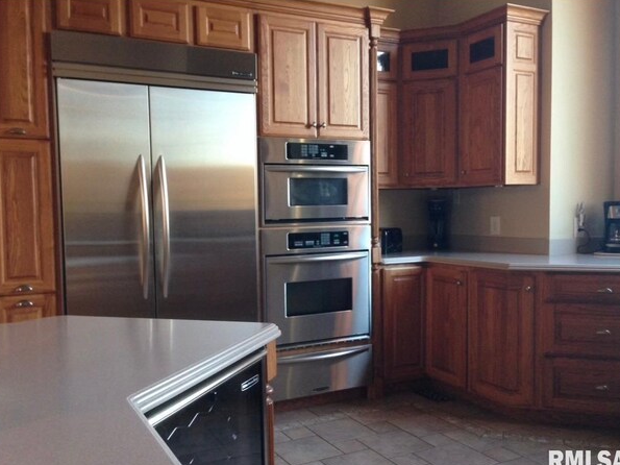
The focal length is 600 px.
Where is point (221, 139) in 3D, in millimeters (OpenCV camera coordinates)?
(-468, -493, 3144)

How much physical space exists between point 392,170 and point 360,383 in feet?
4.58

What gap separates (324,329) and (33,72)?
6.66 feet

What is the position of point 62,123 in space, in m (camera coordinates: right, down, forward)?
(-1.16, -0.51, 2.76)

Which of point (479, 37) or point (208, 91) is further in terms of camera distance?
point (479, 37)

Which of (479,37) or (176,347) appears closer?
(176,347)

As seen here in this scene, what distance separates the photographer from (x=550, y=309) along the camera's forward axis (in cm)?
311

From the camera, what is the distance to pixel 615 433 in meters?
3.04

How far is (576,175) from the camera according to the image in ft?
12.2

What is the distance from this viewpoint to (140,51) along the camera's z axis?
291 cm

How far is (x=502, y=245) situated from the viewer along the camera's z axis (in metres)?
3.92

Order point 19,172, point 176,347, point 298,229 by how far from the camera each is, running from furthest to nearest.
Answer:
point 298,229 → point 19,172 → point 176,347

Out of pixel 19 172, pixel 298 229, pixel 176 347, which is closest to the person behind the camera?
pixel 176 347

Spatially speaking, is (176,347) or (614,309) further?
(614,309)

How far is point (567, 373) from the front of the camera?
310 centimetres

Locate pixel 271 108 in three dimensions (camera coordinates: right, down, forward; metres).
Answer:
(-0.21, -0.68, 3.30)

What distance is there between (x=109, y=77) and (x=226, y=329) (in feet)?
5.67

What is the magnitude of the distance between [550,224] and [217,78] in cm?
215

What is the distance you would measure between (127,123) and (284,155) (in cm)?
87

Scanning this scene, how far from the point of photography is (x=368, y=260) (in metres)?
3.58

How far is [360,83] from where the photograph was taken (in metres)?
3.56

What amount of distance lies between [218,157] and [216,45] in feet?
1.94

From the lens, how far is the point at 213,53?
10.1 feet
